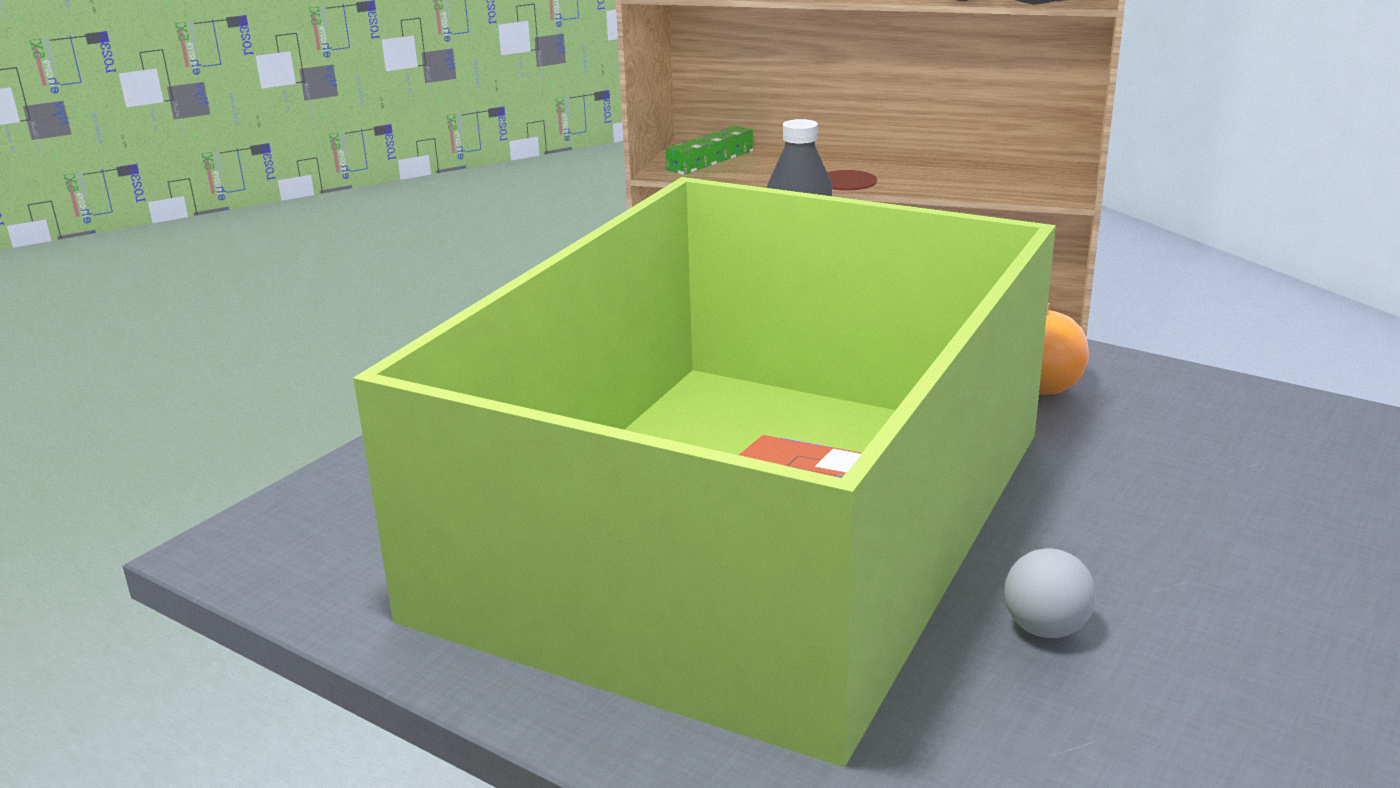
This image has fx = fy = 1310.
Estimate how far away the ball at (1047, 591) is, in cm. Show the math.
Physical size ≈ 5.1 cm
Opposite edges: (1017, 561), (1082, 625)
Apparent size = √((1082 − 1017)² + (625 − 561)²) = 91 px
Distance = focal length × physical size / apparent size = 1310 × 5.1 / 91 = 73.4 cm
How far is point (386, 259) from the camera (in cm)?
375.9
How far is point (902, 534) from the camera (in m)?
0.712
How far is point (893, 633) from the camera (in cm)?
73.4
